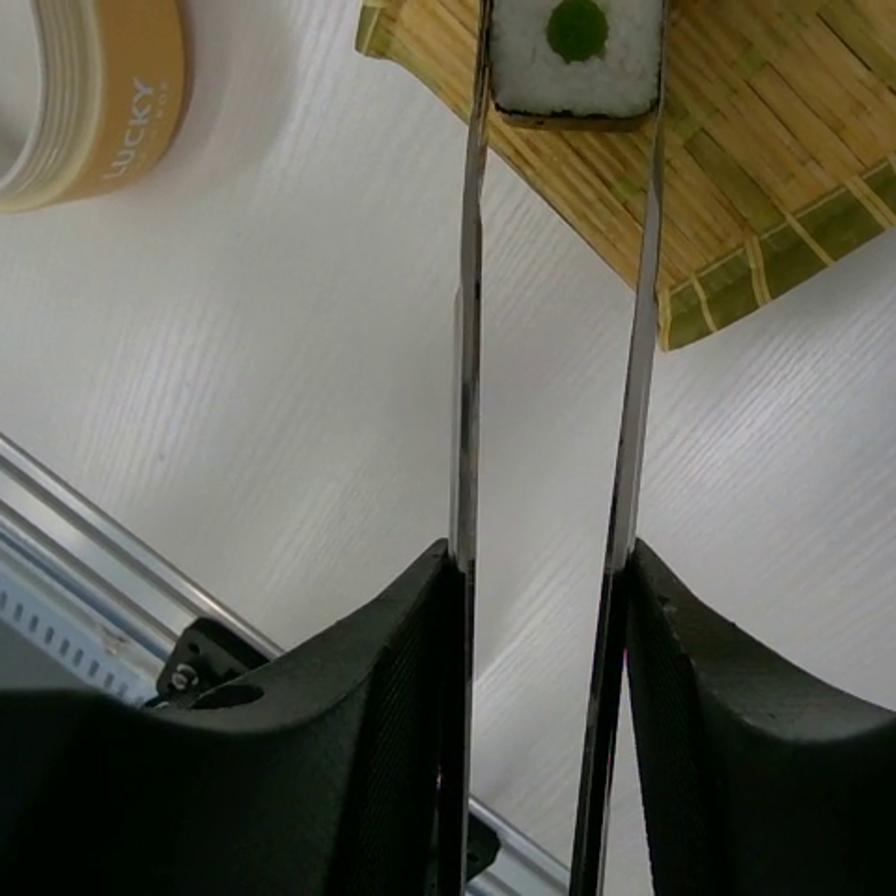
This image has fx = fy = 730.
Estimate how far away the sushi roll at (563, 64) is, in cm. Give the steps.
Real span ≈ 4.0 cm
Endpoints: (491, 64), (659, 64)
Apparent span = 659 - 491 = 168 px
Distance = focal length × real span / apparent span = 730 × 4.0 / 168 = 17.4 cm
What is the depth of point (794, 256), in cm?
18.9
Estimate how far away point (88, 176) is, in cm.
23.8
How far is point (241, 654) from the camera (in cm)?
37.0
